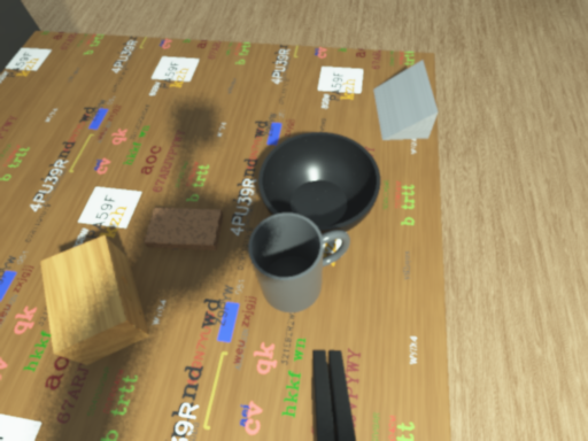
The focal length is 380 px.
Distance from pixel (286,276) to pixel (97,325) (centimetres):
21.0
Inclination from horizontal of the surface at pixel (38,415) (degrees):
0
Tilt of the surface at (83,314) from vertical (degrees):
90
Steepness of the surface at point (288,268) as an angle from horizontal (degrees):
0
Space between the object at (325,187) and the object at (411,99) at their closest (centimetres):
8.7
